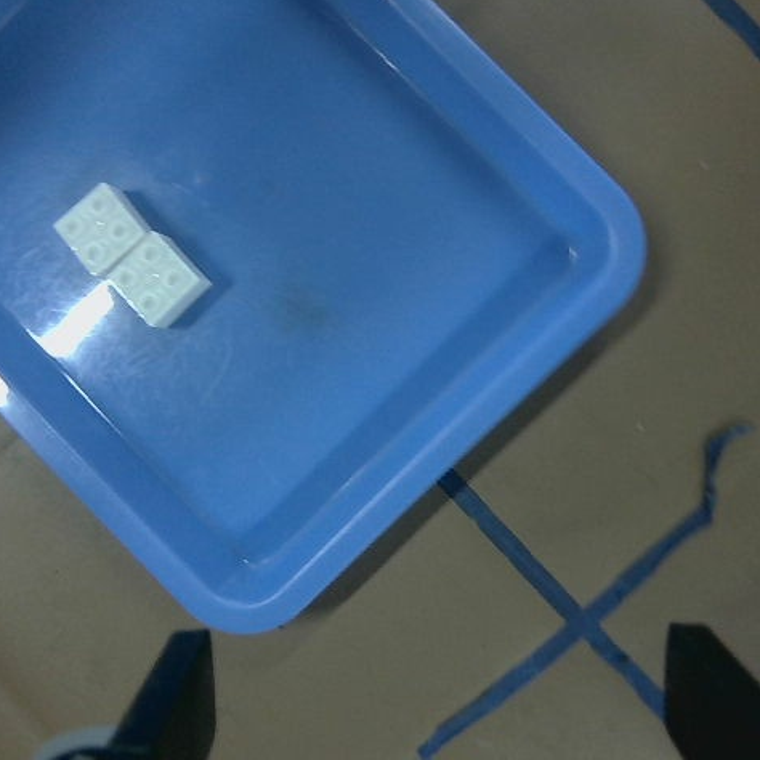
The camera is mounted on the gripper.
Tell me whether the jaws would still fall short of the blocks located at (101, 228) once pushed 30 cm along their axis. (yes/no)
no
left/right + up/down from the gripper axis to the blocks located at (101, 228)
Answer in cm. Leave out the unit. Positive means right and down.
[-14.2, -10.5]
